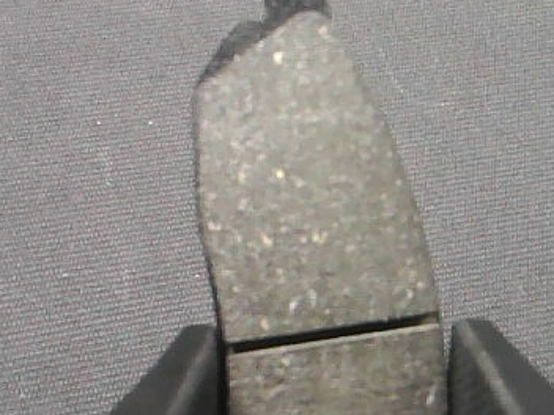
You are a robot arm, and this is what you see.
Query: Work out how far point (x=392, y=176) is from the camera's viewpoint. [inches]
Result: around 4.6 inches
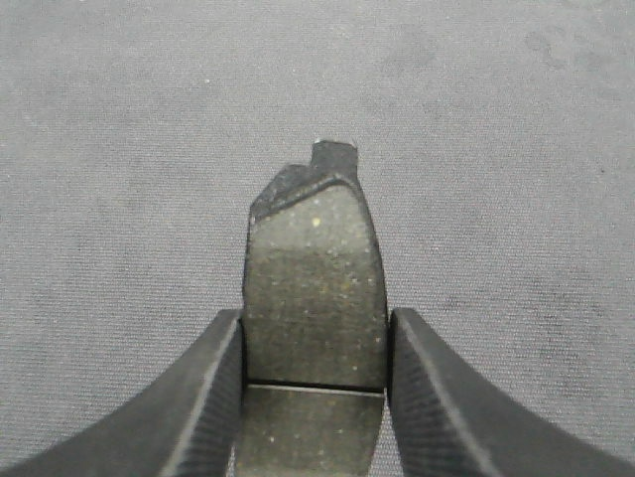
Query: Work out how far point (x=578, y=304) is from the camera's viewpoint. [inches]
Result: around 11.3 inches
